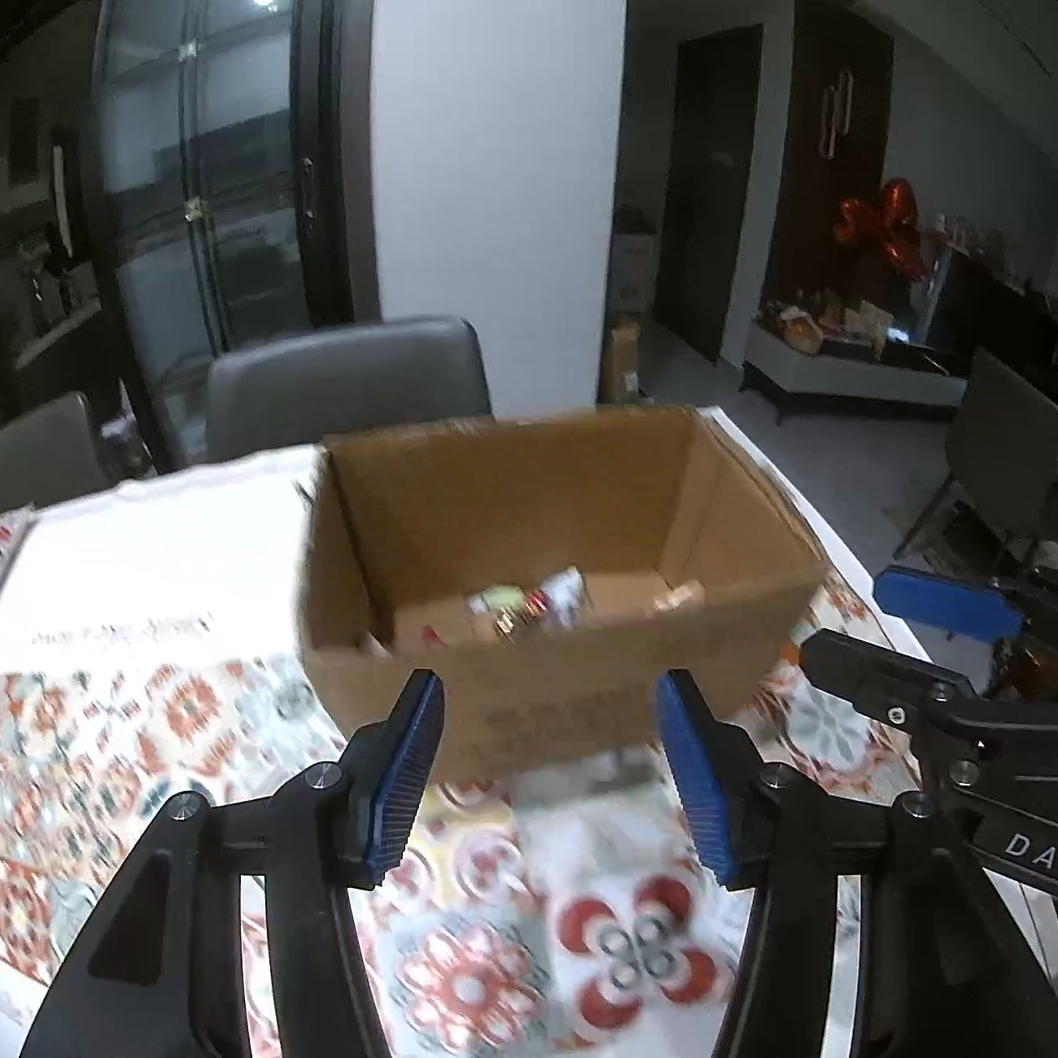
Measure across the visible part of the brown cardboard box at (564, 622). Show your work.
True span ≈ 19.2 cm
Edges: (541, 421), (580, 754)
Span in pixels = √((580 - 541)² + (754 - 421)²) = 335 px
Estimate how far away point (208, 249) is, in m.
0.922
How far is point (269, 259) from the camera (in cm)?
100.8
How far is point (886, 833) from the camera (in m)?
0.062
